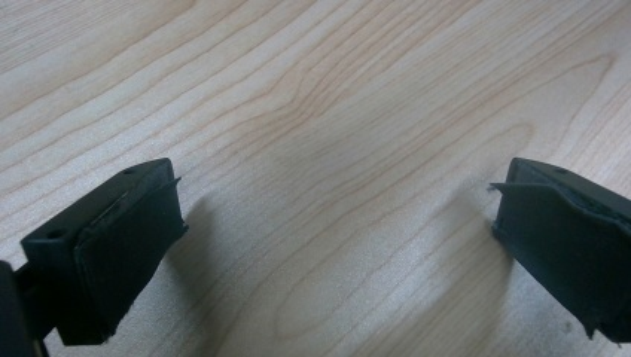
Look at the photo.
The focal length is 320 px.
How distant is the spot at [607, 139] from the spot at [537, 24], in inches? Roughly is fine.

2 in.

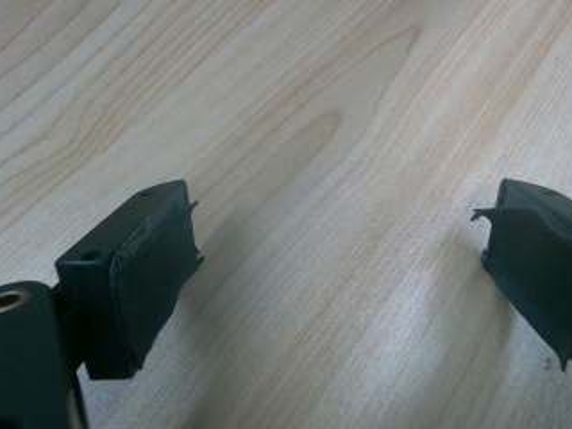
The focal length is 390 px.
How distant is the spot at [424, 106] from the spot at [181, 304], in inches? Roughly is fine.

4 in.

